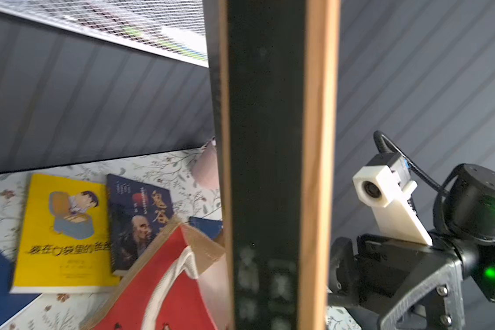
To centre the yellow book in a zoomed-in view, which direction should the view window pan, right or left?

left

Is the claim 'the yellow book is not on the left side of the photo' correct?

no

